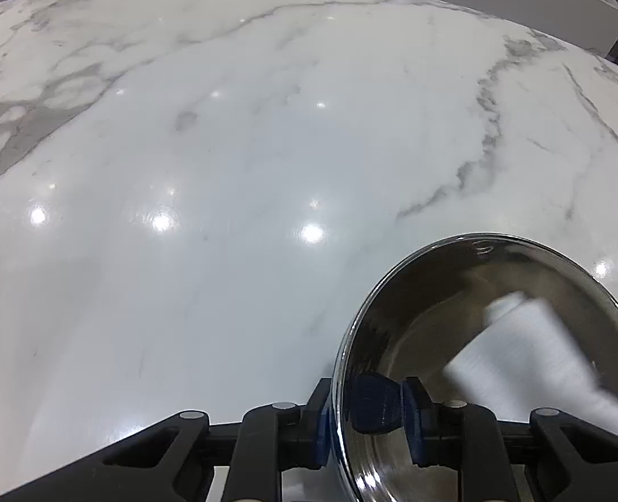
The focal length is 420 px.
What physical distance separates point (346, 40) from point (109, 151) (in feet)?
0.699

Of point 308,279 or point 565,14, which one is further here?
point 565,14

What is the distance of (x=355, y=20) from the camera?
1.160 feet

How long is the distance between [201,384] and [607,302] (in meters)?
0.173

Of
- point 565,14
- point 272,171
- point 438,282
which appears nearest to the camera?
point 438,282

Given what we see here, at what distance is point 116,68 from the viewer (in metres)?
0.284

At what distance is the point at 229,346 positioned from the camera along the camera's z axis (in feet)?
0.600

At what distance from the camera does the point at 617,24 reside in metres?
1.064

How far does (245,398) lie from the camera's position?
17.1 cm

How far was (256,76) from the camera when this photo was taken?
288mm

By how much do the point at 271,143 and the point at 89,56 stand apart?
197mm

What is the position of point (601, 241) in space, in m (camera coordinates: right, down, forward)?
(0.203, -0.011, 0.244)

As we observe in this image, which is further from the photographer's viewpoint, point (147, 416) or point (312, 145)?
point (312, 145)

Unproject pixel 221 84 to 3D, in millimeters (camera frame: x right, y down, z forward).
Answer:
(-64, -118, 279)

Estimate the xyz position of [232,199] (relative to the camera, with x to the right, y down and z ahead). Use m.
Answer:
(-0.042, -0.028, 0.226)

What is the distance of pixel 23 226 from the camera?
0.204 meters

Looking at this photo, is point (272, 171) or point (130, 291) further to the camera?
point (272, 171)

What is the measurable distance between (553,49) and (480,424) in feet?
1.628

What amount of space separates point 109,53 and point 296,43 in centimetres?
15.6

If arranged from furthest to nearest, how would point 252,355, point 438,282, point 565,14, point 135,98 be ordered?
point 565,14
point 135,98
point 252,355
point 438,282

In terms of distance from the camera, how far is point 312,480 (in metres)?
0.154

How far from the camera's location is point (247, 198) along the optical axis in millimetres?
227

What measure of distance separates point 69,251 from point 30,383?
0.071 meters
